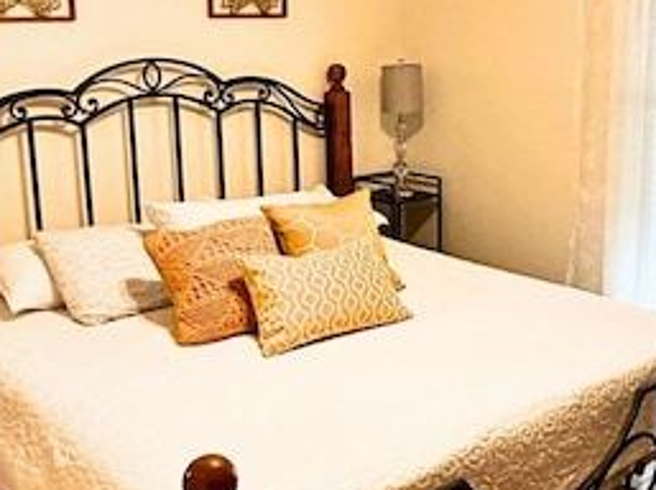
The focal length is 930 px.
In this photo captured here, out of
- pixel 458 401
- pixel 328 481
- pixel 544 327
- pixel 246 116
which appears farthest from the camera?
pixel 246 116

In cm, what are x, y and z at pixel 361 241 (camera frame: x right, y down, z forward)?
(12, -1, 315)

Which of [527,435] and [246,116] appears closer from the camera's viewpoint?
[527,435]

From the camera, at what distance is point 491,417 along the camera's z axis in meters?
2.22

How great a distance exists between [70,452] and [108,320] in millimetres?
885

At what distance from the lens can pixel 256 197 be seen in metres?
4.07

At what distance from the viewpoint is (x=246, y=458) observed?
2.05 metres

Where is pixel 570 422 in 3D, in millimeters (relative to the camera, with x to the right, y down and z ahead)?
(628, 459, 2352)

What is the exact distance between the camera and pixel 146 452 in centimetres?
209

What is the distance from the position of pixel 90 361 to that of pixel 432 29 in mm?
2567

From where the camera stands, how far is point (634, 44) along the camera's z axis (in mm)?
3574

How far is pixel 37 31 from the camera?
11.7 ft

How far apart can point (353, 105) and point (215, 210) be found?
1.24 m

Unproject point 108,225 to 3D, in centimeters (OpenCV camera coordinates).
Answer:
(-86, -7, 376)

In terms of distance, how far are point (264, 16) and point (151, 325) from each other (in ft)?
5.58

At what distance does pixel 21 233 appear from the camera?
366cm

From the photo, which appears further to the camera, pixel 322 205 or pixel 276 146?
pixel 276 146

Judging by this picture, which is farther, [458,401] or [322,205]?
[322,205]

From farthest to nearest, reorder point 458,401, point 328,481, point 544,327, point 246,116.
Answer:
1. point 246,116
2. point 544,327
3. point 458,401
4. point 328,481

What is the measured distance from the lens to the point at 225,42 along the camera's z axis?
4.06m

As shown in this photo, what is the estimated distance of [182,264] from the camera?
2989 mm

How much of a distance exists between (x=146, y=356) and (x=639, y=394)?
1397 millimetres

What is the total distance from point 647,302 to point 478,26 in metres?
1.48
